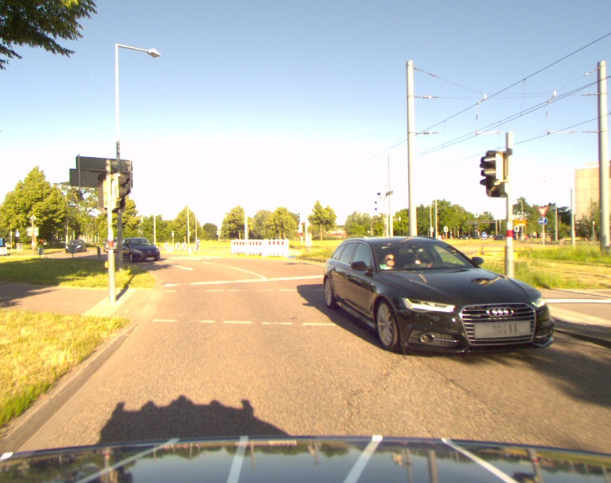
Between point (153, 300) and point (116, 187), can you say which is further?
point (153, 300)

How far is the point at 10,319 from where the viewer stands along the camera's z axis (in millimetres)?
7241

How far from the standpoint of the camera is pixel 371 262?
25.1 feet

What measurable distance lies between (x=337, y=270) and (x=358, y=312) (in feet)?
3.32

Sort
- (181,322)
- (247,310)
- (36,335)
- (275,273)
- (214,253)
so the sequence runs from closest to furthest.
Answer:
1. (36,335)
2. (181,322)
3. (247,310)
4. (275,273)
5. (214,253)

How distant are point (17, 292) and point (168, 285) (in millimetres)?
4728

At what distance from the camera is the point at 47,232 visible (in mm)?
63661

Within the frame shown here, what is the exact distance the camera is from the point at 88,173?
578 inches

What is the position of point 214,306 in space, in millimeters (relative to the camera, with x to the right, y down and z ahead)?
(-2183, 1517, 8993)

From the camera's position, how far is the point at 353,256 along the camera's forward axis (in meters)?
7.28

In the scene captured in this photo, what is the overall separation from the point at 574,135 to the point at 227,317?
18173 millimetres

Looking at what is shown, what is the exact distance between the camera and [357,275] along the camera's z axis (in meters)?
6.77

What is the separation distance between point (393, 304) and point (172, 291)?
7861mm

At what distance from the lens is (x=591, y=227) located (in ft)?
257

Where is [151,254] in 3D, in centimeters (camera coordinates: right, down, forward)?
(-940, 78, 2263)

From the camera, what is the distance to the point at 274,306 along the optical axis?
29.6 ft

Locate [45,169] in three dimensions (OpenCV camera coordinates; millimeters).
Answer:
(-38633, -10657, 52863)

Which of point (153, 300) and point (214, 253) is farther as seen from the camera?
point (214, 253)

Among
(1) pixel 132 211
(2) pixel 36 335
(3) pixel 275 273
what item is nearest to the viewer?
(2) pixel 36 335

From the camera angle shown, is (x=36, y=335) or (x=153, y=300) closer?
(x=36, y=335)

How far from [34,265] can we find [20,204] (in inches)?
1525

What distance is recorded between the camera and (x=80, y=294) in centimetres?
1101

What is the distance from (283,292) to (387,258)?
14.5 ft
